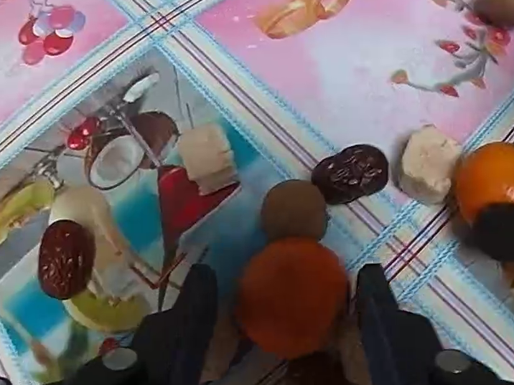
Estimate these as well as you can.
After a horizontal flip of the picture, which one should I tell a viewer is the rightmost, the orange near (292, 296) or the lone brown fruit near (504, 2)?
Answer: The orange.
After a quarter turn clockwise of the image, which of the brown round fruit near (293, 208) or the orange near (292, 296) lies closer to the left edge?
Answer: The orange.
If the centre marker had to be moved to sit on the dark red date near (349, 174), should the marker go left or right?
Answer: Right.
Tap the dark red date near (349, 174) on its side nearest the lone brown fruit near (504, 2). Does it scoot left or right as the camera sees it?
Answer: Left.
After mirroring the image left-to-right, which would appear higher, the dark red date near (349, 174) or the lone brown fruit near (504, 2)?
Answer: The lone brown fruit.
If someone viewed this photo upside down, would the brown round fruit near (293, 208) look higher than the orange near (292, 296) to them?
Answer: No.
